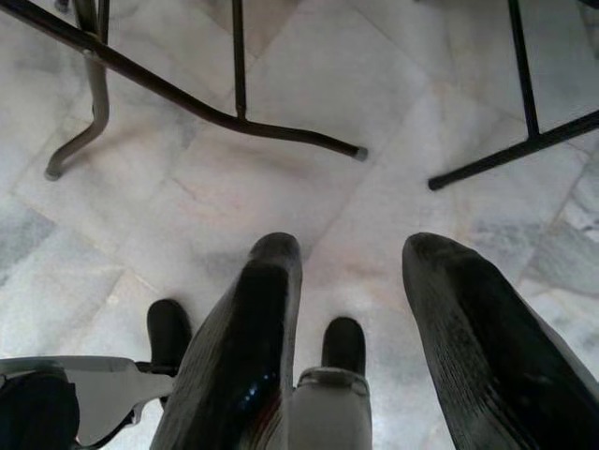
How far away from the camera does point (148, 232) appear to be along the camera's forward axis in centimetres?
71.6

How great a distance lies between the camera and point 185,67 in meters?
0.788

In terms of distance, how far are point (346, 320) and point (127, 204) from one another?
470 millimetres

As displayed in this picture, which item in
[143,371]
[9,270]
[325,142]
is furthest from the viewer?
[9,270]

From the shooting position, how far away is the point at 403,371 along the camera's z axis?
62.1 centimetres

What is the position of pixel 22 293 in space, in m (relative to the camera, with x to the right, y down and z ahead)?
(-0.529, 0.135, 0.719)

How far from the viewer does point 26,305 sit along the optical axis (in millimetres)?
713

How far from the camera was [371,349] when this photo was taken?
0.634 m

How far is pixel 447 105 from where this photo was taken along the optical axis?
71.7 centimetres

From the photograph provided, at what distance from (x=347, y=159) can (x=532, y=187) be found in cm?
33.2

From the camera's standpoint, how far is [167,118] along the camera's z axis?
76.5 cm

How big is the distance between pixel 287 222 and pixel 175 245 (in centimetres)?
21.5

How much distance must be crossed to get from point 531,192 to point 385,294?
1.050 ft

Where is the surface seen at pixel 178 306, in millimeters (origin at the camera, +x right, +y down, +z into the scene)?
(-217, 149, 677)

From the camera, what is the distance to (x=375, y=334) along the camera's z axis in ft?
2.096

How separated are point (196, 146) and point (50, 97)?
36.6 cm

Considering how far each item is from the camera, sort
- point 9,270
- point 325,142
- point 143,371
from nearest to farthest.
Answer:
point 143,371 → point 325,142 → point 9,270

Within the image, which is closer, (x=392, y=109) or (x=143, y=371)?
(x=143, y=371)

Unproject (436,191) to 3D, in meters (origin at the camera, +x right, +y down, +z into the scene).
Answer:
(0.249, -0.057, 0.683)

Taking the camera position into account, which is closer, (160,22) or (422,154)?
(422,154)

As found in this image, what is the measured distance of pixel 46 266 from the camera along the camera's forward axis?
725 millimetres

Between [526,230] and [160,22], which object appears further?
[160,22]

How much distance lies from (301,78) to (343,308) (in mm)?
456
